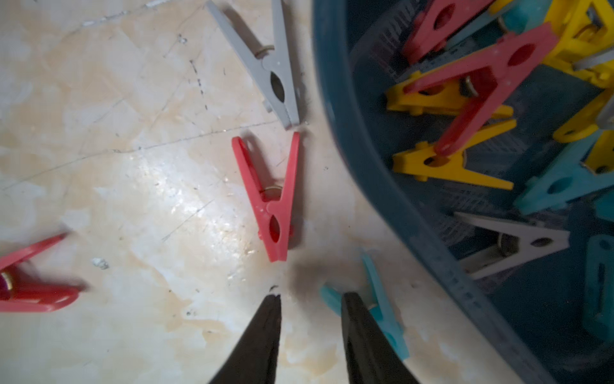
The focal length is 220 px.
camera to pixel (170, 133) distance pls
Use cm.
10.0 cm
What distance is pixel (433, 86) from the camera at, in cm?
9.5 cm
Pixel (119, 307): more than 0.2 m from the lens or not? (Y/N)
N
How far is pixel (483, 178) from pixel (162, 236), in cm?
16.0 cm
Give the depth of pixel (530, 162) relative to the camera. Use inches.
4.4 in
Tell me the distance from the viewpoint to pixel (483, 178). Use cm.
10.5 cm
